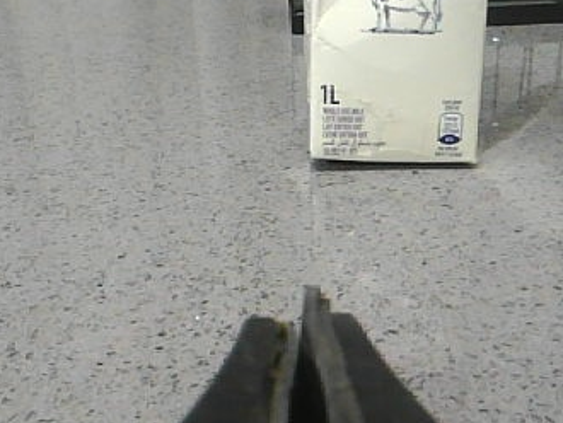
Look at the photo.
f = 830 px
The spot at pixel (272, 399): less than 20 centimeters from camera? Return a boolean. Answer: True
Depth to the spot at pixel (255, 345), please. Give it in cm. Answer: ~11.0 centimeters.
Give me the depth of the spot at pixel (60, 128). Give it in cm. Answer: ~43.6 centimeters.
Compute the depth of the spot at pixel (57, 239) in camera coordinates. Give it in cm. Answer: ~32.7 centimeters.
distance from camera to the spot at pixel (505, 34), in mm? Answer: ~560 millimeters.
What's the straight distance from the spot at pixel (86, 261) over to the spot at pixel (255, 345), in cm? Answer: ~21.3 centimeters.
